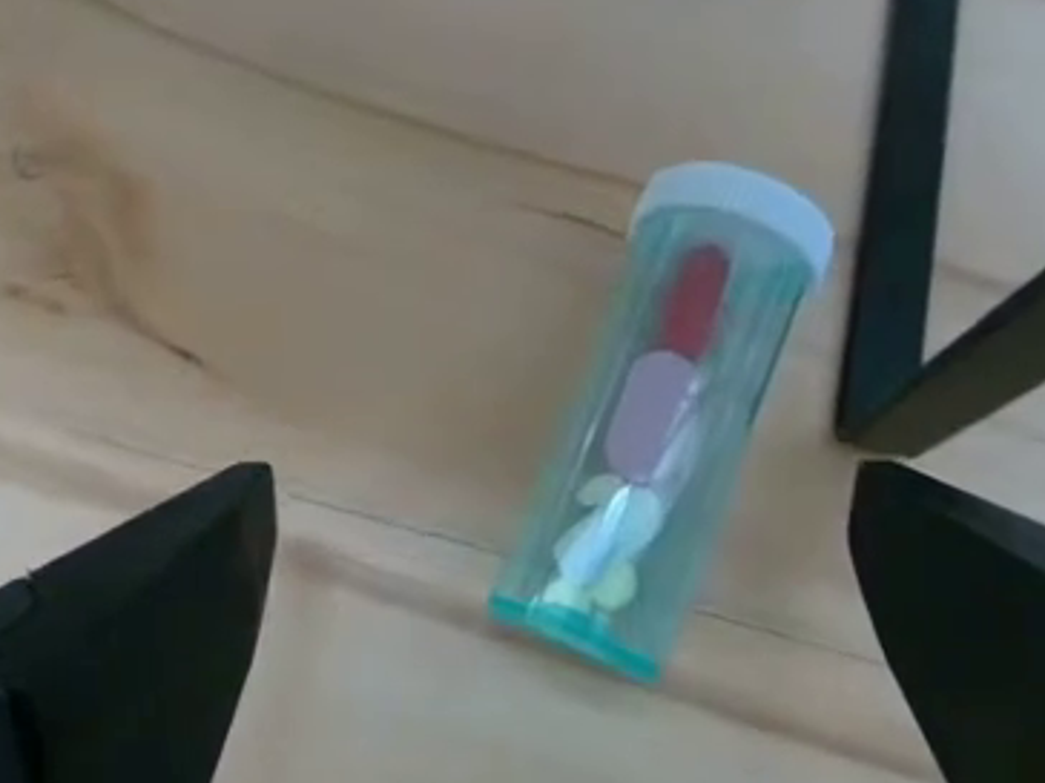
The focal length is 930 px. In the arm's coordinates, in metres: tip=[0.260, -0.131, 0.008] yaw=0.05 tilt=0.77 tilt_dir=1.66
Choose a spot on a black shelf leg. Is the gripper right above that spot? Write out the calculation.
Black shelf leg: at (902, 110)
Going straight down, the gripper lands at: (565, 517)
Gap right in the image ≈ 0.057 m
Gap up in the image ≈ 0.068 m
Image right, in the arm's axes = (cos(yaw), sin(yaw)) = (cos(0.05), sin(0.05)) = (0.999, 0.050)
Image up, in the arm's axes = (-sin(yaw), cos(yaw)) = (-0.050, 0.999)
Move = gap right · image right + gap up · image up = 0.057 · (0.999, 0.050) + 0.068 · (-0.050, 0.999) = (0.054, 0.071) m
New position = tip + move = (0.260, -0.131) + (0.054, 0.071) = (0.314, -0.060) m
Distance to move = √(0.054² + 0.071²) = 0.089 m
Lined up (within 0.02 m)? 0.089 ≥ 0.02, so no
